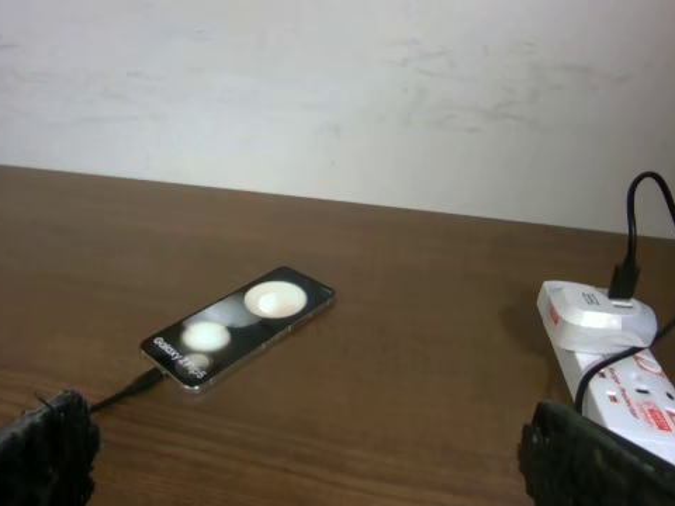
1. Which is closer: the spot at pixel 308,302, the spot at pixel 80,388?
spot at pixel 80,388
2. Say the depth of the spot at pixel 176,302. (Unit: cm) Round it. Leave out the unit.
40
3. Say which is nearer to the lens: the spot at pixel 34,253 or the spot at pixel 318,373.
spot at pixel 318,373
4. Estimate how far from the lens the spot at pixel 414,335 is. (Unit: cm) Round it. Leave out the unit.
39
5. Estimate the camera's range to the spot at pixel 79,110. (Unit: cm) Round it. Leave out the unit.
61
